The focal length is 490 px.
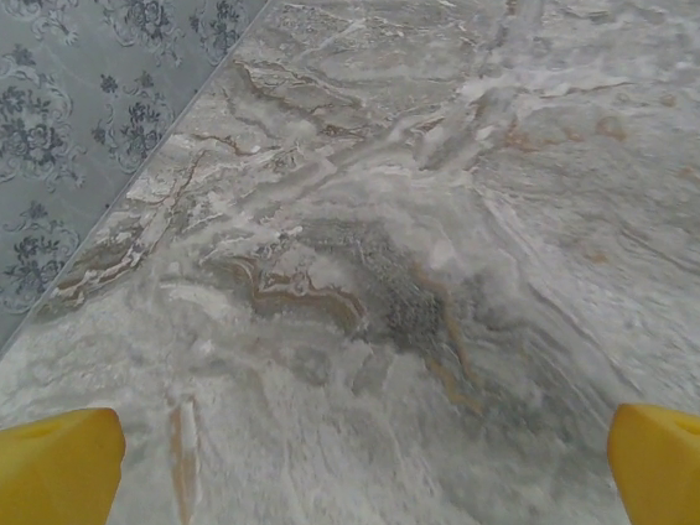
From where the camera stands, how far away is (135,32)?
31.6 centimetres

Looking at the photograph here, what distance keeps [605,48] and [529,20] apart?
0.158 feet

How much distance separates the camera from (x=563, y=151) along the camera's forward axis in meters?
0.236

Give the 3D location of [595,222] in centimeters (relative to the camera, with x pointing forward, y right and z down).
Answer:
(21.5, 11.0, -1.8)

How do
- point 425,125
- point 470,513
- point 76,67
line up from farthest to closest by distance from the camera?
point 76,67 → point 425,125 → point 470,513

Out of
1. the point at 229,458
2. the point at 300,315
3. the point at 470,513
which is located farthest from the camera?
the point at 300,315

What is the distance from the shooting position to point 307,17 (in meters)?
0.324

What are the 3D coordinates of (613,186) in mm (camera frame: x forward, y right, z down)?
(222, 122, -35)

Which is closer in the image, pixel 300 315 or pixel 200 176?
pixel 300 315

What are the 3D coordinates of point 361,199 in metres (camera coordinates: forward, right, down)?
(0.244, 0.006, -0.031)

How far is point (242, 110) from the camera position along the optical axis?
0.956 ft

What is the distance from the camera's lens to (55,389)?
22.4cm

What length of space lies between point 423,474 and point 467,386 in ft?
0.122

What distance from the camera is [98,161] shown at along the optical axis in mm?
321

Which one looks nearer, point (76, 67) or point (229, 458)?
point (229, 458)

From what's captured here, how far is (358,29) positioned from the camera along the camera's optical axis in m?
0.309

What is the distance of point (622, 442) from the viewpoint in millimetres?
89

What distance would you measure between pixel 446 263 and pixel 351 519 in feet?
0.363

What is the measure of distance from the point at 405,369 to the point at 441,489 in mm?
46

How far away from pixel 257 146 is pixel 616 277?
19.4 cm

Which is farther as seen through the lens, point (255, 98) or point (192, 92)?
point (192, 92)

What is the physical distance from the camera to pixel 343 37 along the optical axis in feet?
1.009

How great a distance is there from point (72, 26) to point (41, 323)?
17.2 centimetres
